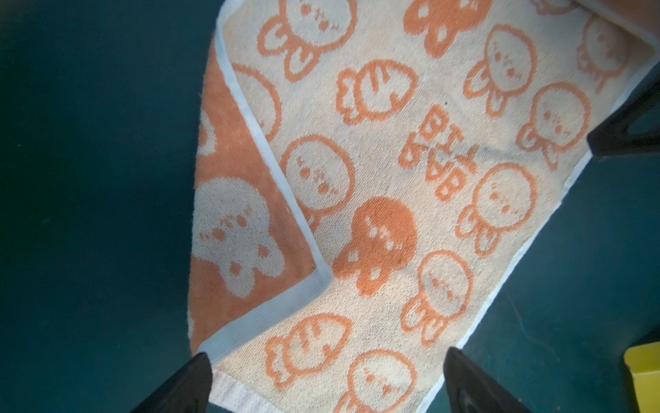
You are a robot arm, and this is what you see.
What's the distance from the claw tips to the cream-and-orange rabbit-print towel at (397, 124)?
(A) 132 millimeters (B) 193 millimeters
(A) 132 millimeters
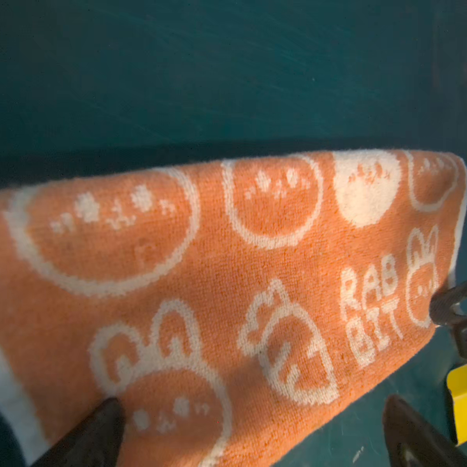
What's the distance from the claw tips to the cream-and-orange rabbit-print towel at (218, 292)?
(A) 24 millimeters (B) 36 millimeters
(B) 36 millimeters
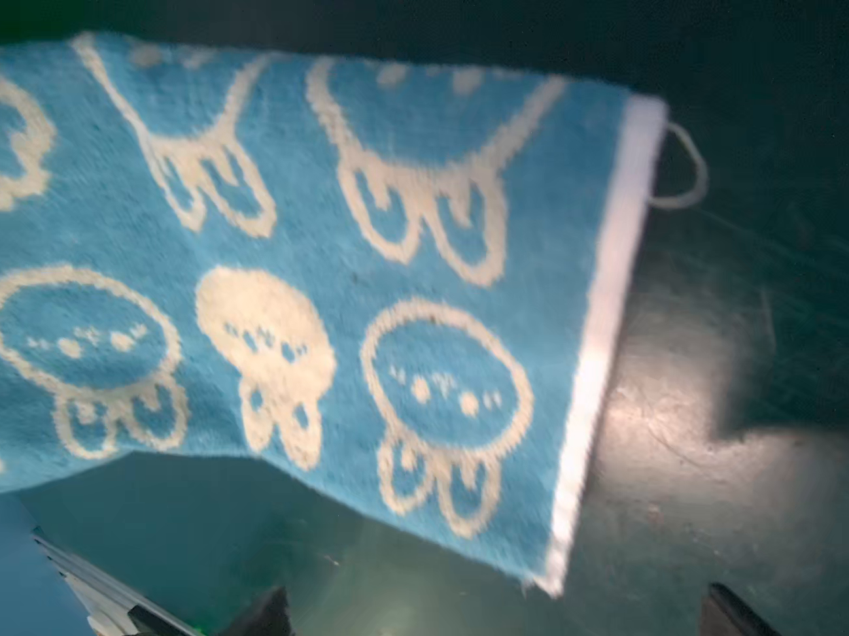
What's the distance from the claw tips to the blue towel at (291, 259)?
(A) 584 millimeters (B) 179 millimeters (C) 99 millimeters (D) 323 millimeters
(C) 99 millimeters
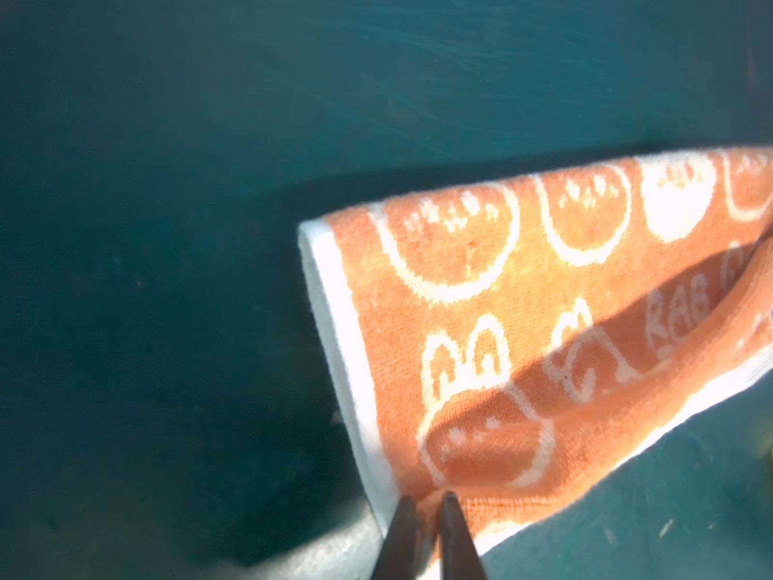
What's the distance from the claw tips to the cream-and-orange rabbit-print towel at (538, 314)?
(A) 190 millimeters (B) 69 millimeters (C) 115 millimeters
(B) 69 millimeters
